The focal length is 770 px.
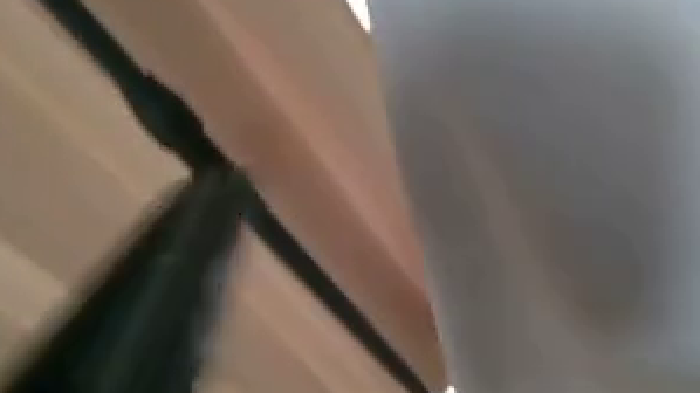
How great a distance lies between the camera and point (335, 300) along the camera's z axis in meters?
0.68

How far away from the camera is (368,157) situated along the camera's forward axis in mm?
839

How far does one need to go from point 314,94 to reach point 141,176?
0.639ft

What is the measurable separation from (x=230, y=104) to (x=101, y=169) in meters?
0.14

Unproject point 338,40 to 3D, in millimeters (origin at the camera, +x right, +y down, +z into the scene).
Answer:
(-9, -139, 703)

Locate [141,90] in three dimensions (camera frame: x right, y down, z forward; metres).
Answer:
(-0.128, -0.066, 0.501)

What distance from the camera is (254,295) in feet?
3.20

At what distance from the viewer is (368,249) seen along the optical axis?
3.163ft

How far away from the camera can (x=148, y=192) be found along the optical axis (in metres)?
0.83

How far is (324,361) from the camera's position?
1.09 m

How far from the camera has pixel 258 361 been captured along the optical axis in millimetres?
1007

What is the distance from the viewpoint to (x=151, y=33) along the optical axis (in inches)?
26.81

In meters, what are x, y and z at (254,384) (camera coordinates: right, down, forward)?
(-0.121, 0.243, 1.007)

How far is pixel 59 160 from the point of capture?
754mm
